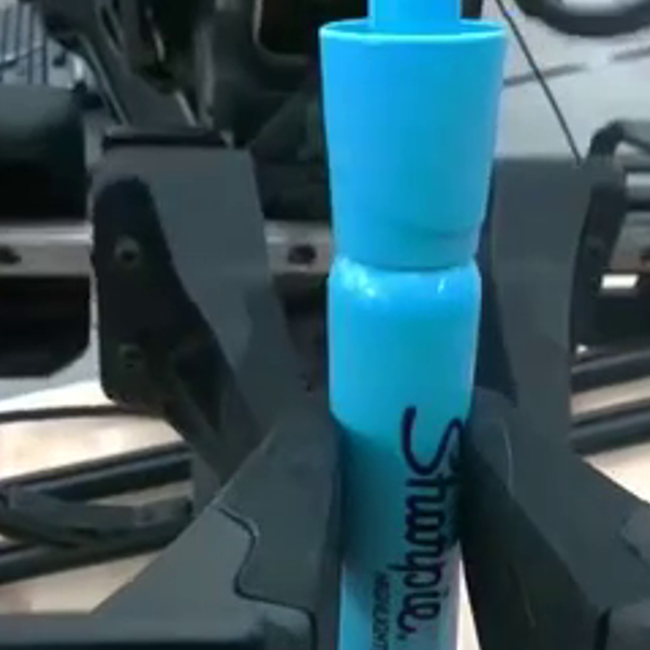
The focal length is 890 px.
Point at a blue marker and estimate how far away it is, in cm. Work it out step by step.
Location: (403, 403)
Endpoints: (327, 361), (474, 361)
Span in the image = 474 - 327 = 147 px
Real span ≈ 1.5 cm
Distance from the camera = focal length × real span / span in the image = 890 × 1.5 / 147 = 9.1 cm
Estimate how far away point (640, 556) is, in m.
0.065
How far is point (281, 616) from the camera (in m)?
0.057
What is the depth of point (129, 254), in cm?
16.3
